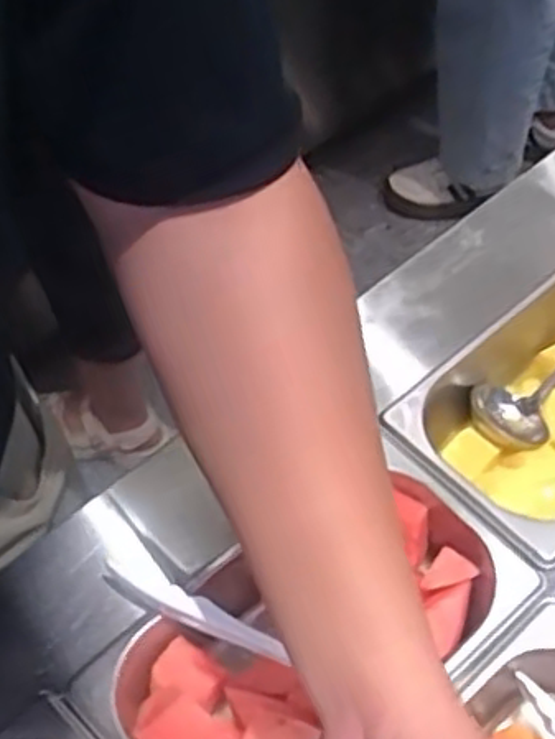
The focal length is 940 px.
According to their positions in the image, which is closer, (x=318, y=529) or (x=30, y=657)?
(x=318, y=529)

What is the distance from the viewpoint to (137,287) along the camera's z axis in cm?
40.2

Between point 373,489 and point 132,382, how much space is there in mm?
996

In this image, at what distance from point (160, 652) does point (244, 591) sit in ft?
0.23

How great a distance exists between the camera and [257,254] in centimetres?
38.3

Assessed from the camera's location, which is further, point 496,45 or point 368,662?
point 496,45

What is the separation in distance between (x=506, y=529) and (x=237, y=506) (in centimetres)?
23.2

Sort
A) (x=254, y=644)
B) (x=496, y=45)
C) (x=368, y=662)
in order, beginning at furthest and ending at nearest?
(x=496, y=45) > (x=254, y=644) > (x=368, y=662)

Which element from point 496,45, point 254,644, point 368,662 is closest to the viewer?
point 368,662

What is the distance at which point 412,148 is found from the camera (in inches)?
63.47

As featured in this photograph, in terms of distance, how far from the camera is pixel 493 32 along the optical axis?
1.33 m

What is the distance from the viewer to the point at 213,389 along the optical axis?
0.39m

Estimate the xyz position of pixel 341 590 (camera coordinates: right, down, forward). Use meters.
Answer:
(0.026, 0.090, 0.371)

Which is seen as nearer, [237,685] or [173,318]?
[173,318]

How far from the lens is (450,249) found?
0.71 metres

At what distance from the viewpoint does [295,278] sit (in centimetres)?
38.6

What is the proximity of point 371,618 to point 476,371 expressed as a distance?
0.36 meters

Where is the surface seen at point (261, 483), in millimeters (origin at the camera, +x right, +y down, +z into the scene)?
(-7, 48, 387)

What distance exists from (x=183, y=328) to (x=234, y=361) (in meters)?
0.03

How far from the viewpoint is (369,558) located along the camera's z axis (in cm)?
37.3

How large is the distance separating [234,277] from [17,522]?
1.028 feet

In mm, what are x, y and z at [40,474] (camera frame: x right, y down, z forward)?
(-159, 73, 642)

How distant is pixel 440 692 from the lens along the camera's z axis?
358 mm
